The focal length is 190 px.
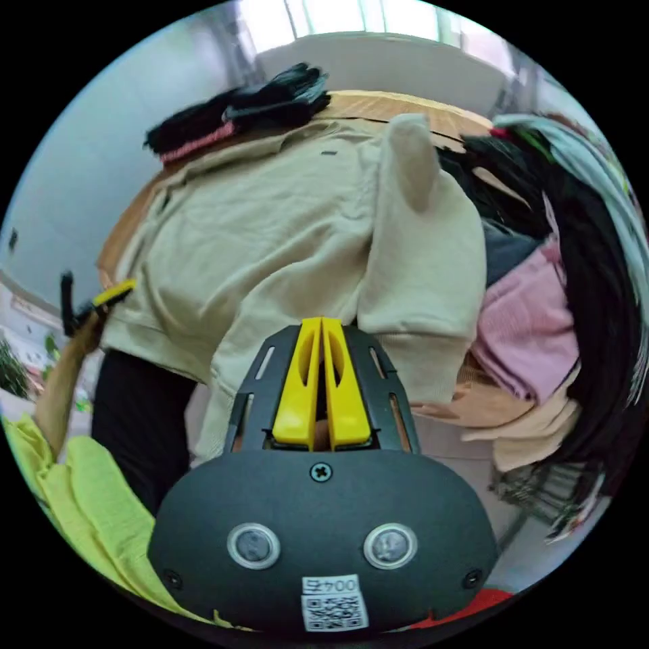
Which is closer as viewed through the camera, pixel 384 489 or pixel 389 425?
pixel 384 489

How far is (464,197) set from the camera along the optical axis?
18.9 cm

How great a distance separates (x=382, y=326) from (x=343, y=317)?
0.126ft

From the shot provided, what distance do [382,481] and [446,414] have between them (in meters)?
0.255

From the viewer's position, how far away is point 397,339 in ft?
0.520

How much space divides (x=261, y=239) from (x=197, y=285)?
0.123 metres

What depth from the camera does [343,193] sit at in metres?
0.252

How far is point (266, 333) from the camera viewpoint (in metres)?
0.177

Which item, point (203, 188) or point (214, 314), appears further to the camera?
point (203, 188)

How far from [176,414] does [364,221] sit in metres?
0.475

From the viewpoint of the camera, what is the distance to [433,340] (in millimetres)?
149

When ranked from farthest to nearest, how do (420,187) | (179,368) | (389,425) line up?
(179,368) → (420,187) → (389,425)

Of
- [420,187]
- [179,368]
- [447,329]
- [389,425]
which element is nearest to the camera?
[389,425]

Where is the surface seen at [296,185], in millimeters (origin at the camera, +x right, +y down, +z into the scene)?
(-52, -255, 276)

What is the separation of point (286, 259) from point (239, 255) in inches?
3.39

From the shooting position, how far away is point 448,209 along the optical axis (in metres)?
0.197

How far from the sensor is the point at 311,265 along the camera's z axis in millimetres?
193

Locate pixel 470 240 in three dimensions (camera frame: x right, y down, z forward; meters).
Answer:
(0.176, -0.108, 0.175)

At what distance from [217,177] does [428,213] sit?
50.8cm

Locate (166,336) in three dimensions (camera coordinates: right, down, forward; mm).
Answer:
(-306, 13, 286)

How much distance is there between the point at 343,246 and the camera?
0.634 feet

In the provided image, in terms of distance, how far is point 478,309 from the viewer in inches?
5.91

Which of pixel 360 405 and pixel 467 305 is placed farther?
pixel 467 305
